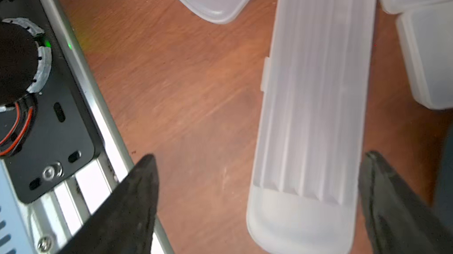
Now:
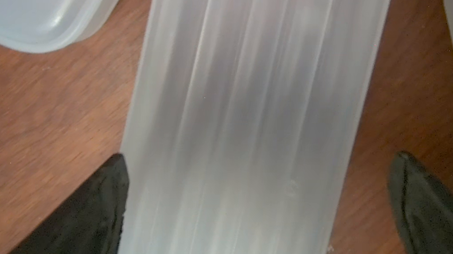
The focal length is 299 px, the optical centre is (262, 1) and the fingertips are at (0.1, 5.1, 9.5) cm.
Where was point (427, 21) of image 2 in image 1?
[388, 32]
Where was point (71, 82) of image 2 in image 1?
[217, 42]
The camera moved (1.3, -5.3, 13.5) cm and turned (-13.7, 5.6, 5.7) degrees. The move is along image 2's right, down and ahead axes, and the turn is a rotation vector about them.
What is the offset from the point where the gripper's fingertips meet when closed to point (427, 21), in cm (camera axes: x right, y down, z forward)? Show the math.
Match in image 1: (388, 32)
Lens distortion: small
With the camera's turn undone = (388, 32) rotated by (13.7, -5.6, -5.7) degrees = (355, -51)
Shift in x = 355 - 427 = -72 px
Pixels from centre = 355 - 262 = 93 px
Depth = (focal length * move right - pixels from centre * move ahead) / shift = (299 * 1.3 - 93 * 13.5) / (-72) = (388.7 - 1255.5) / (-72) = -866.8 / (-72) = 12.0 cm
Right of the camera = (x - centre x) * depth / focal length = (427 - 262) * 12.0 / 299 = 6.6 cm
Down from the camera = (y - centre y) * depth / focal length = (21 - 1) * 12.0 / 299 = 0.8 cm
Offset = (right, down, depth) - fingertips = (6.6, 0.8, 12.0) - (0.1, 5.1, 9.5) = (6.5, -4.3, 2.5) cm
Between the fingers? no
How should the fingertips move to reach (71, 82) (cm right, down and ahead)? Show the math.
Match in image 1: (217, 42)
Lens distortion: small
With the camera's turn undone = (217, 42) rotated by (13.7, -5.6, -5.7) degrees = (188, -24)
Shift in x = 188 - 71 = 117 px
Pixels from centre = 188 - 262 = -74 px
Depth = (focal length * move right - pixels from centre * move ahead) / shift = (299 * 1.3 - (-74) * 13.5) / 117 = (388.7 - (-999)) / 117 = 1387.7 / 117 = 11.9 cm
Right of the camera: about -7.6 cm
Down from the camera: about 3.0 cm
Offset = (right, down, depth) - fingertips = (-7.6, 3.0, 11.9) - (0.1, 5.1, 9.5) = (-7.7, -2.1, 2.4) cm
Between the fingers? no
